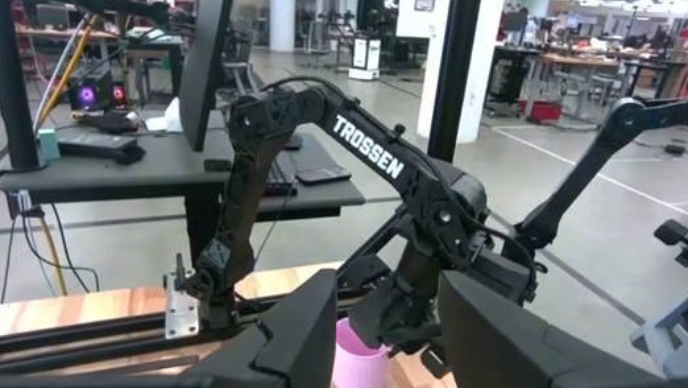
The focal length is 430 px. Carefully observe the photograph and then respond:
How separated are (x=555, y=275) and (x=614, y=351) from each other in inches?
24.17

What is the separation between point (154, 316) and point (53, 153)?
50.5 cm

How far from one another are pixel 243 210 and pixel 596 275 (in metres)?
2.580

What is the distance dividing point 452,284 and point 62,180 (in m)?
0.974

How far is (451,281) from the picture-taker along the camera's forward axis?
97mm

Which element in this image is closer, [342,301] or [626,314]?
[342,301]

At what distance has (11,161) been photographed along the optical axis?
883 mm

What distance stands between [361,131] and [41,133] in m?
0.820

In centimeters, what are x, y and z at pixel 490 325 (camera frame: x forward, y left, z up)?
(7.4, -2.6, -2.3)

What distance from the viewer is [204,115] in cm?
86.3

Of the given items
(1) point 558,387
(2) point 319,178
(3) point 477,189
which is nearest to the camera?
(1) point 558,387

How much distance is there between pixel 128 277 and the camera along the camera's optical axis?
2.125 m

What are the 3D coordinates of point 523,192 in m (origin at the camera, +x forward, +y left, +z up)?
(3.495, -1.483, 0.016)

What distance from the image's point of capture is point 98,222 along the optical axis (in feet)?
8.506

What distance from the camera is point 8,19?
80.1 cm

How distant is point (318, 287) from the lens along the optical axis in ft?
0.302

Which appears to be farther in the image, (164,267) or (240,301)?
(164,267)

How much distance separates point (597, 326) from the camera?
82.05 inches

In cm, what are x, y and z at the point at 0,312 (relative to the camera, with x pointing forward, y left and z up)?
(69.7, 56.6, -19.4)

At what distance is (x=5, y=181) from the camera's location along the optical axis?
849 millimetres

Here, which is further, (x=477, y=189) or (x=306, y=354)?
(x=477, y=189)

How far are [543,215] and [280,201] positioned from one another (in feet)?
1.892

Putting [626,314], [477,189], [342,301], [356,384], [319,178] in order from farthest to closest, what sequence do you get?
[626,314] → [319,178] → [342,301] → [356,384] → [477,189]
